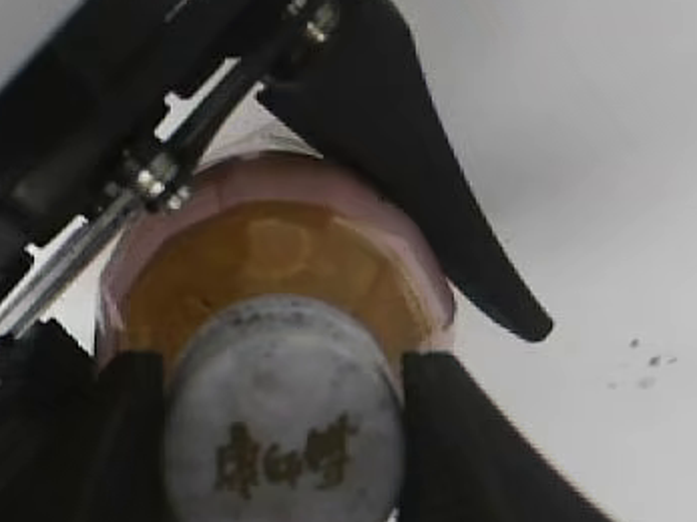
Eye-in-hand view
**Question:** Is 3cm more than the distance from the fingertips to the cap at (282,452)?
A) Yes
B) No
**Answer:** A)

